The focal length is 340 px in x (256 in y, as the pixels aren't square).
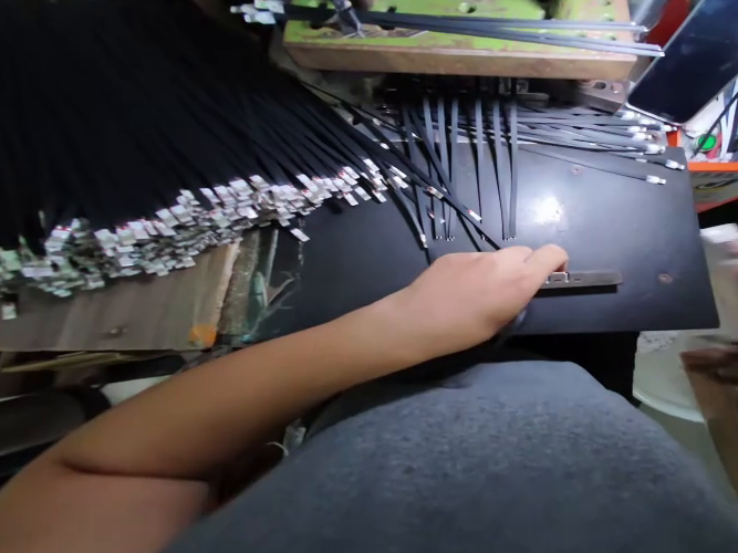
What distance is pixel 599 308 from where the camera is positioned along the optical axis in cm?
28.0

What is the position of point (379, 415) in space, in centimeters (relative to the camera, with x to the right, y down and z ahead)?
(1.0, 10.5, 22.9)

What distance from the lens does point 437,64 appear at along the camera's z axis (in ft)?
0.77

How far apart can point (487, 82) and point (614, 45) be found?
133 millimetres

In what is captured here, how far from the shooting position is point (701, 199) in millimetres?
397

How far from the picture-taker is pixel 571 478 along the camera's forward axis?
17.2cm

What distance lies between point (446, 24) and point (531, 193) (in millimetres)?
194

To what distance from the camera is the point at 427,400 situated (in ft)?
0.77

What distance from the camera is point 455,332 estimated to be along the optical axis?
0.20 meters

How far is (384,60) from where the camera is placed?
0.24m

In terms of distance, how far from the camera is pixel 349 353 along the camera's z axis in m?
0.21

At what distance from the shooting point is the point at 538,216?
0.996ft

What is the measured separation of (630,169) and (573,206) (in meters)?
0.09

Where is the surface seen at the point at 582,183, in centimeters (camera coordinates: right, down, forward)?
(21.1, -12.3, 29.5)

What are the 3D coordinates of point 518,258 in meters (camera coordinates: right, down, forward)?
(0.093, -0.013, 0.207)
